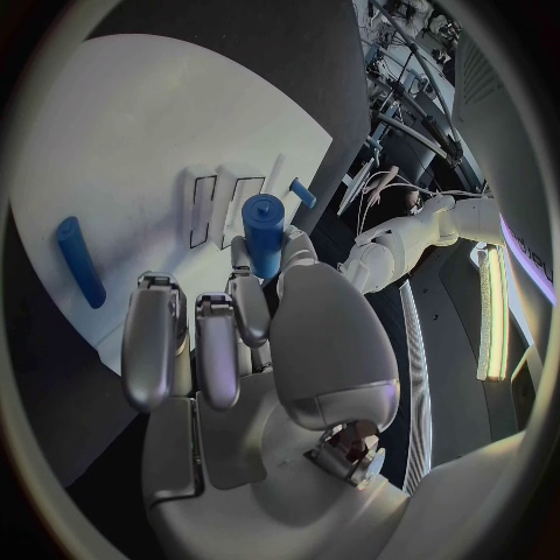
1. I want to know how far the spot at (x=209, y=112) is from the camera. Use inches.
around 2.8in
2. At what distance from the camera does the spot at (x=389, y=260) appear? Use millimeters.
around 275mm
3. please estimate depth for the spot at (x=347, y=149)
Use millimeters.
around 371mm
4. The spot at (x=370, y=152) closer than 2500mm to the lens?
yes
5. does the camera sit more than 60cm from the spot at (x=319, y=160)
no
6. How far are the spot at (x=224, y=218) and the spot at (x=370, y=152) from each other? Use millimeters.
around 1742mm
